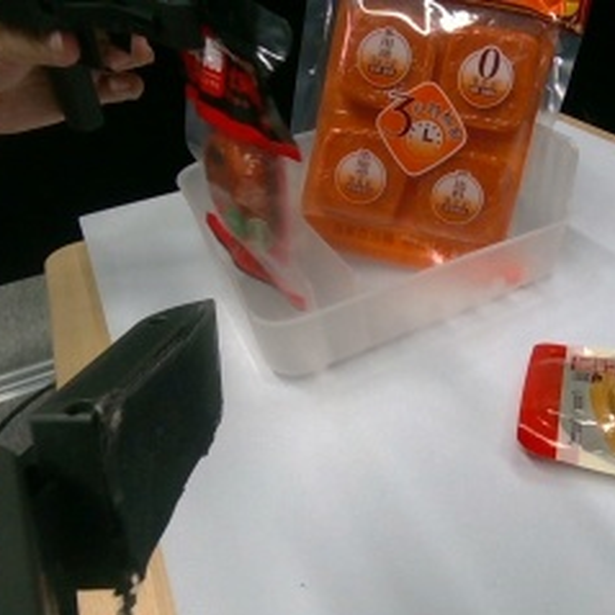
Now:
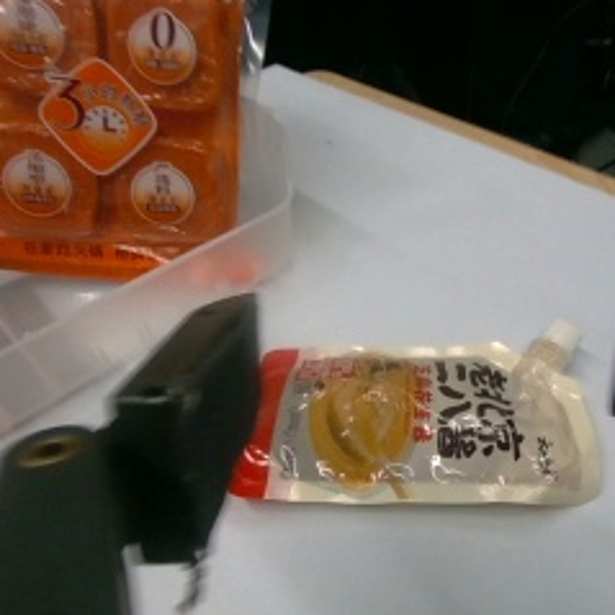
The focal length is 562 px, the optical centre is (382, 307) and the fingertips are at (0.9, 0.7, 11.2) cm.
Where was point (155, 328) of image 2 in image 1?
[444, 308]
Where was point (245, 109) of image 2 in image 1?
[539, 135]
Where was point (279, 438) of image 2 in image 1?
[566, 414]
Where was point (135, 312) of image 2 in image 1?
[430, 294]
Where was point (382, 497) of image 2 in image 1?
out of view
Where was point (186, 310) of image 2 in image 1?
[468, 299]
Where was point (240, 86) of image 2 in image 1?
[538, 114]
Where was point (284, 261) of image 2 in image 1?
[545, 271]
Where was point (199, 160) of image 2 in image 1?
[493, 173]
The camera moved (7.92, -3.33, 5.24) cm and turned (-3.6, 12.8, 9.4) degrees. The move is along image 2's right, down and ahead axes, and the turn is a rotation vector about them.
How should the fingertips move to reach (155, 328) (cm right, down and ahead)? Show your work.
Same point in image 1: (444, 308)
Lens distortion: small
With the camera's turn undone = (444, 308) rotated by (3.6, -12.8, -9.4) degrees = (315, 273)
Shift in x = 315 − 155 = 160 px
Pixels from centre = 315 − 382 = -67 px
Depth = (focal length × move right − pixels from centre × move ahead) ÷ shift = (562 × 7.92 − (-67) × 5.24) ÷ 160 = (4451.04 − (-351.08)) ÷ 160 = 4802.12 ÷ 160 = 30.0 cm
Right of the camera = (x − centre x) × depth ÷ focal length = (155 − 382) × 30.0 ÷ 562 = -12.1 cm
Down from the camera = (y − centre y) × depth ÷ focal length = (328 − 307) × 30.0 ÷ 562 = 1.1 cm
Offset = (right, down, depth) − fingertips = (-12.1, 1.1, 30.0) − (0.9, 0.7, 11.2) = (-13.0, 0.4, 18.8) cm
Would closing now pinch that exact spot? no
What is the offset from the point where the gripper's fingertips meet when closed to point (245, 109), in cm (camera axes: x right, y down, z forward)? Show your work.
Same point in image 1: (539, 135)
Lens distortion: small
With the camera's turn undone = (539, 135) rotated by (3.6, -12.8, -9.4) degrees = (380, 88)
Shift in x = 380 − 245 = 135 px
Pixels from centre = 380 − 382 = -2 px
Depth = (focal length × move right − pixels from centre × move ahead) ÷ shift = (562 × 7.92 − (-2) × 5.24) ÷ 135 = (4451.04 − (-10.48)) ÷ 135 = 4461.52 ÷ 135 = 33.0 cm
Right of the camera = (x − centre x) × depth ÷ focal length = (245 − 382) × 33.0 ÷ 562 = -8.0 cm
Down from the camera = (y − centre y) × depth ÷ focal length = (109 − 307) × 33.0 ÷ 562 = -11.6 cm
Offset = (right, down, depth) − fingertips = (-8.0, -11.6, 33.0) − (0.9, 0.7, 11.2) = (-8.9, -12.3, 21.8) cm
Would closing now pinch that exact spot? no
